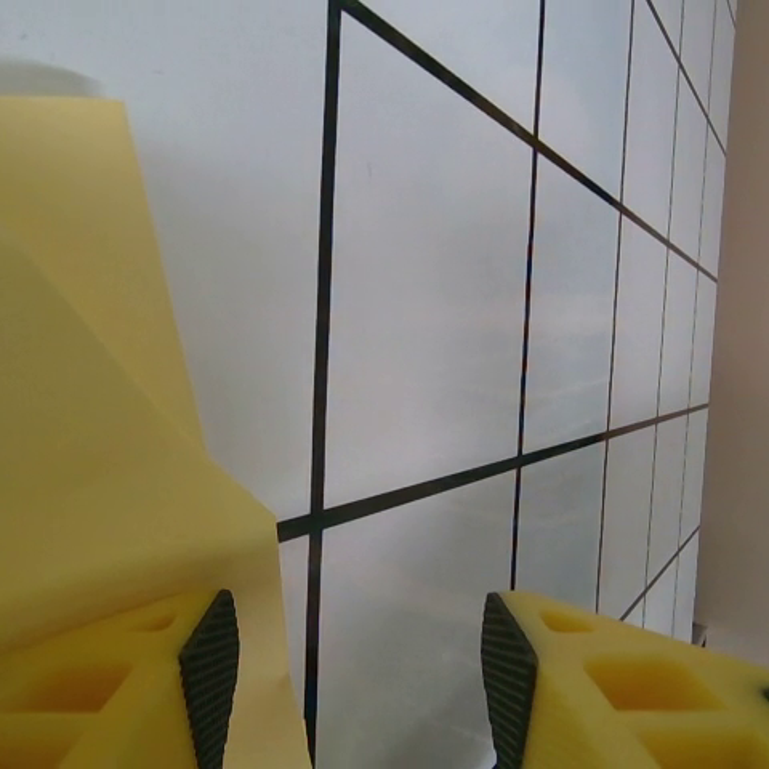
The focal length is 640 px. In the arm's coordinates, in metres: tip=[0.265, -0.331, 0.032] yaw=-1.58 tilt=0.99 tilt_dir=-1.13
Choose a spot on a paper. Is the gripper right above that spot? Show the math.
Paper: at (34, 492)
Going straight down, the gripper lands at: (253, 584)
Offset right in the picture ≈ -0.036 m
Offset up in the picture ≈ 0.024 m
Picture right, in the arm's axes = (cos(yaw), sin(yaw)) = (cos(-1.58), sin(-1.58)) = (-0.009, -1.000)
Picture up, in the arm's axes = (-sin(yaw), cos(yaw)) = (1.000, -0.009)
Move = offset right × picture right + offset up × picture up = -0.036 × (-0.009, -1.000) + 0.024 × (1.000, -0.009) = (0.024, 0.036) m
Goal = tip + move = (0.265, -0.331) + (0.024, 0.036) = (0.289, -0.295) m
Distance to move = √(0.024² + 0.036²) = 0.043 m
Lined up (within 0.02 m)? 0.043 ≥ 0.02, so no
